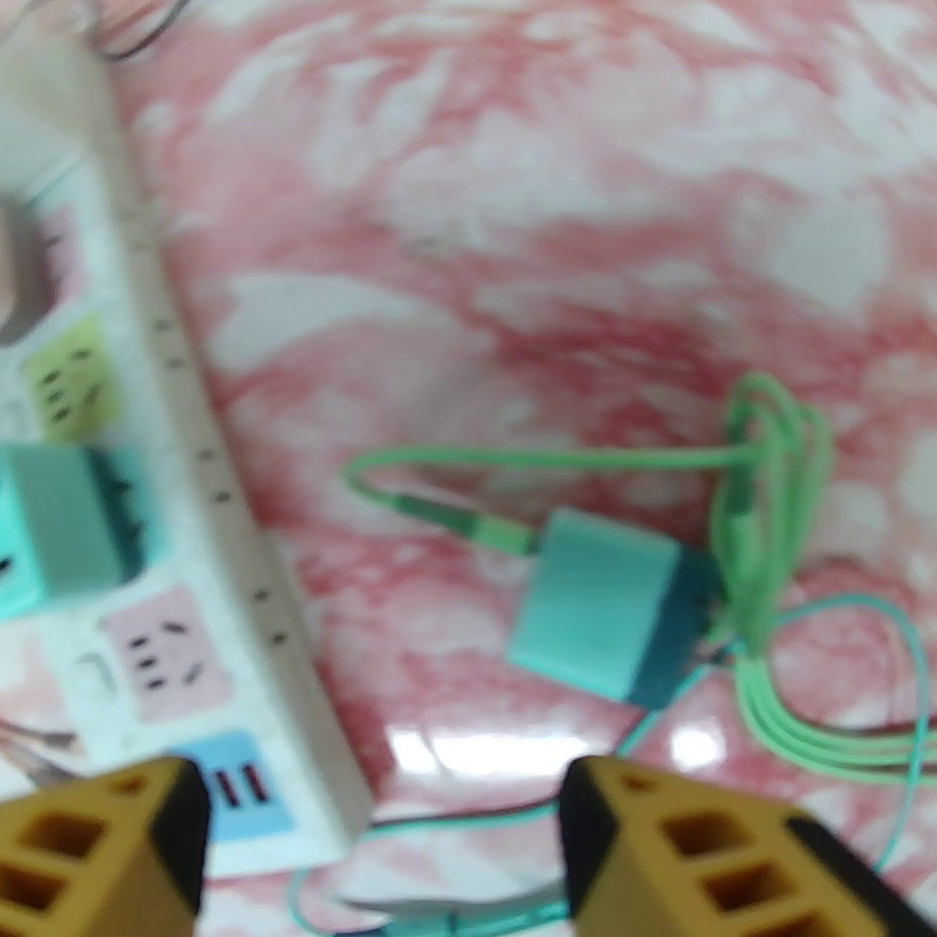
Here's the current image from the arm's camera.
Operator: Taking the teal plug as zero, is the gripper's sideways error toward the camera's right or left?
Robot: right
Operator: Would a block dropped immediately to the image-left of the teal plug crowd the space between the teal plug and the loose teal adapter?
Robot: no
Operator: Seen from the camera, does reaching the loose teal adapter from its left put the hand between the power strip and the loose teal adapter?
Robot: yes
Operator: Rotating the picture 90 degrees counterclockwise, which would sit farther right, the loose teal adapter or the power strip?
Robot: the loose teal adapter
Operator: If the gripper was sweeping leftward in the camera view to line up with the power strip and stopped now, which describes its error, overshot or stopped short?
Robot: stopped short
